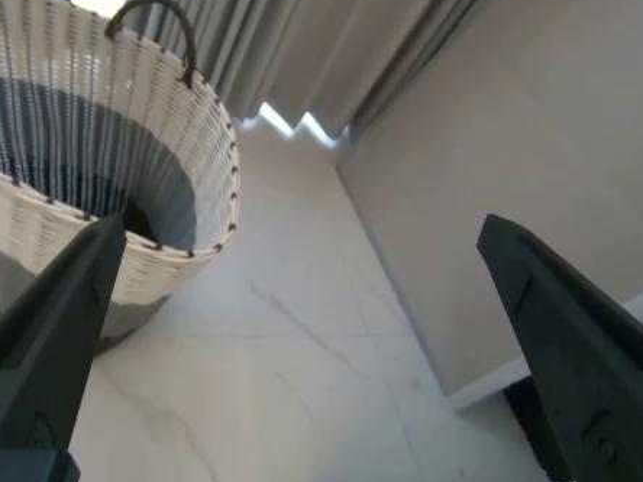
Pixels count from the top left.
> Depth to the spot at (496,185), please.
1181 mm
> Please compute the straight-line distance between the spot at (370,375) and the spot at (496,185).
543 mm
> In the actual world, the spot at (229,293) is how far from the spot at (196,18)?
708 mm
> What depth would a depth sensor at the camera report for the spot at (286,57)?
1393 mm
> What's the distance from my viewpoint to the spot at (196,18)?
1166 mm
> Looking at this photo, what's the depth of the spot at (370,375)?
1118 mm
